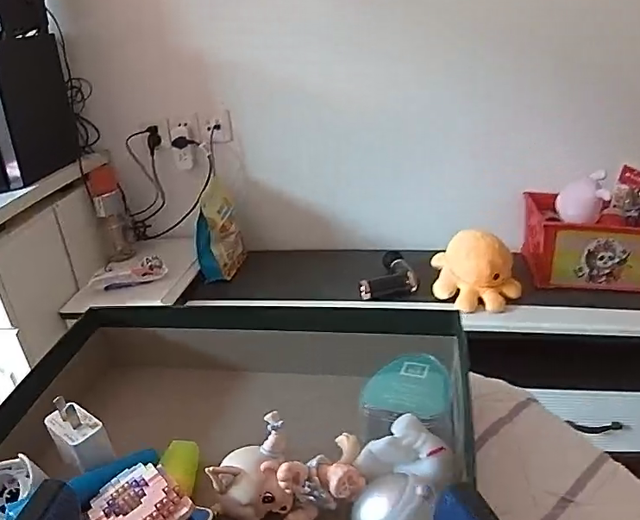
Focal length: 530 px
Input: Tell me if pixel 605,103 is nearer to the camera than 2m.
Output: Yes.
Input: Can you tell how far pixel 325,263 is from the camera in m? Just the number.
Output: 1.31
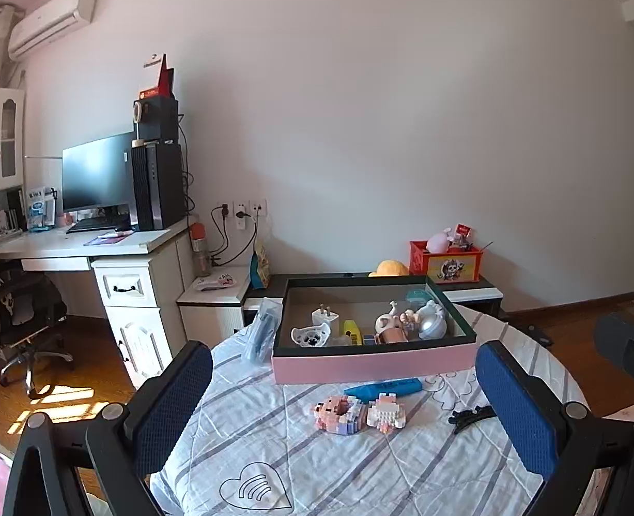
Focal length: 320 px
Input: Tell me if pixel 88,225 is nearer to the camera than 2m.
Output: Yes.
Input: Can you tell how far pixel 128,30 is from the camera in m? Just the number.
Output: 1.24
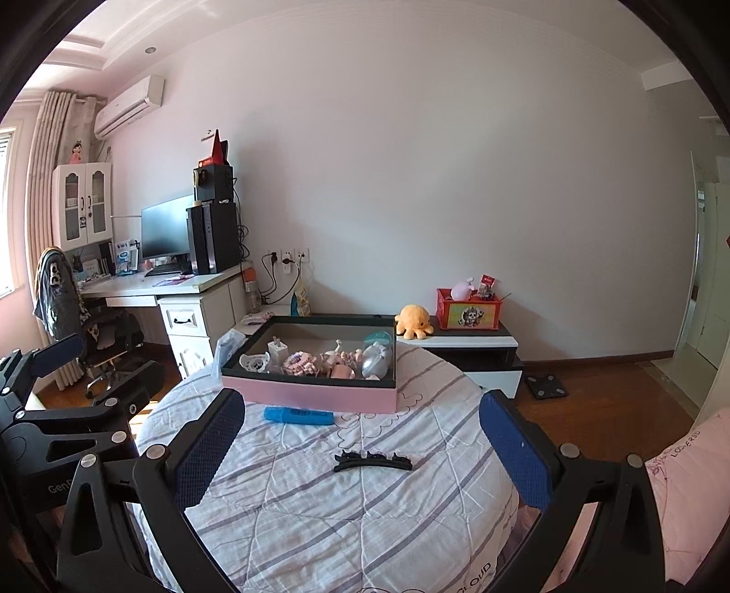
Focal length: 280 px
Input: Tell me if pixel 539,346 is nearer to the camera than 0.9m.
Output: No.
Input: Can you tell how far pixel 530,447 is from the camera in m? Just the number.
Output: 0.07
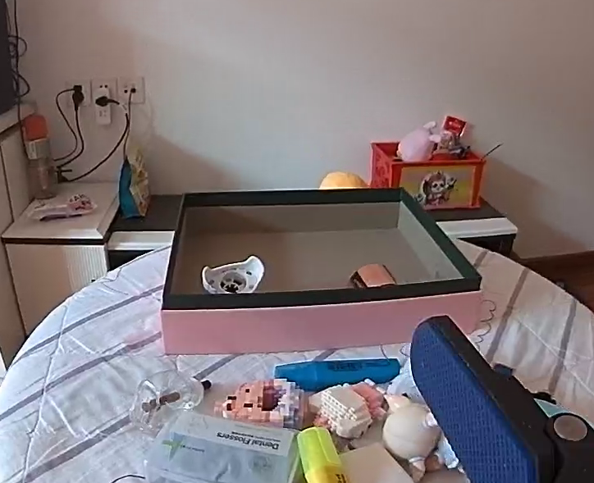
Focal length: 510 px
Input: Tell me if pixel 177,1 is nearer to the camera than 0.9m.
Output: No.
Input: Can you tell how far pixel 464,380 is from the camera in m? Just the number.
Output: 0.09
